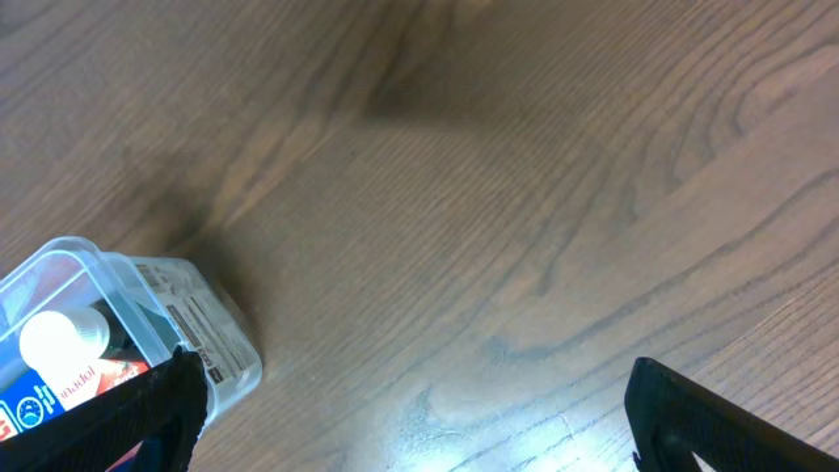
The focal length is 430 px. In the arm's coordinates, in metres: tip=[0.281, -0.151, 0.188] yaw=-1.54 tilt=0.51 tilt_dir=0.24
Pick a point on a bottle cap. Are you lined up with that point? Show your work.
Bottle cap: pixel (66, 336)
Where the gripper would land: (451, 306)
Gap right in the picture ≈ -0.176 m
Gap up in the picture ≈ -0.006 m
Picture right, in the arm's axes = (cos(yaw), sin(yaw)) = (cos(-1.54), sin(-1.54)) = (0.031, -1.000)
Picture up, in the arm's axes = (-sin(yaw), cos(yaw)) = (1.000, 0.031)
Move = gap right · picture right + gap up · picture up = -0.176 · (0.031, -1.000) + (-0.006) · (1.000, 0.031) = (-0.011, 0.176) m
Goal = tip + move = (0.281, -0.151) + (-0.011, 0.176) = (0.270, 0.025) m
Length of the move = √((-0.011)² + 0.176²) = 0.176 m
Lined up (within 0.02 m)? 0.176 ≥ 0.02, so no
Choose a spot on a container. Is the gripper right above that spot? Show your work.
Container: pixel (152, 290)
Where the gripper would land: (451, 306)
Gap right in the picture ≈ -0.169 m
Gap up in the picture ≈ 0.013 m
Picture right, in the arm's axes = (cos(yaw), sin(yaw)) = (cos(-1.54), sin(-1.54)) = (0.031, -1.000)
Picture up, in the arm's axes = (-sin(yaw), cos(yaw)) = (1.000, 0.031)
Move = gap right · picture right + gap up · picture up = -0.169 · (0.031, -1.000) + 0.013 · (1.000, 0.031) = (0.008, 0.169) m
Goal = tip + move = (0.281, -0.151) + (0.008, 0.169) = (0.289, 0.018) m
Length of the move = √(0.008² + 0.169²) = 0.169 m
Lined up (within 0.02 m)? 0.169 ≥ 0.02, so no
